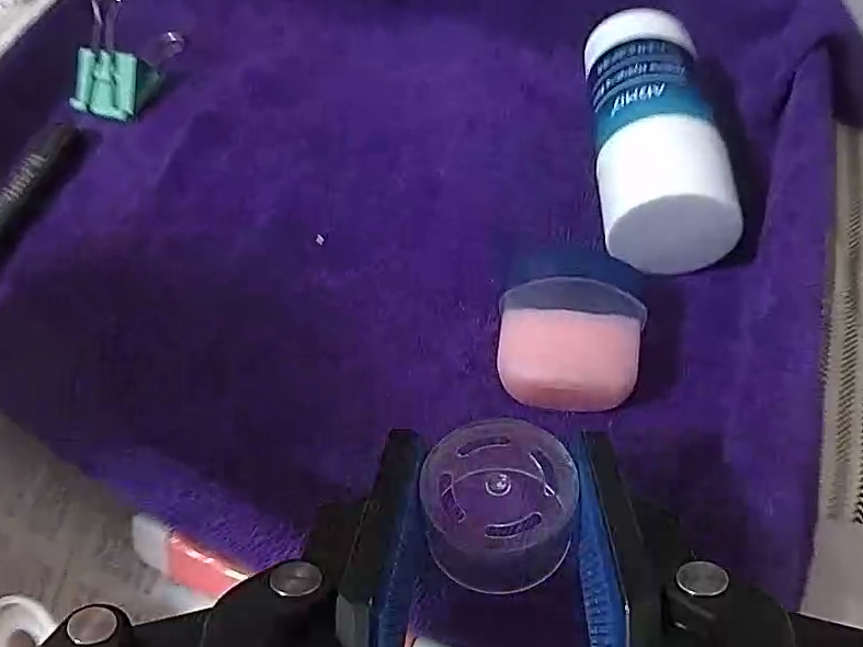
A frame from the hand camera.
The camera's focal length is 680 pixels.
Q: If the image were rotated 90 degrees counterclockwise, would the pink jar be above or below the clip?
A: Above
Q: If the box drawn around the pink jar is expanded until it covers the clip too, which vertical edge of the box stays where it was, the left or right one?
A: Right
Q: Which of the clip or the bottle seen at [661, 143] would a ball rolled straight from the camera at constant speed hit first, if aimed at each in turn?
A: The bottle
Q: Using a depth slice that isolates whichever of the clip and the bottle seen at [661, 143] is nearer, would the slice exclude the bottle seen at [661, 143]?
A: No
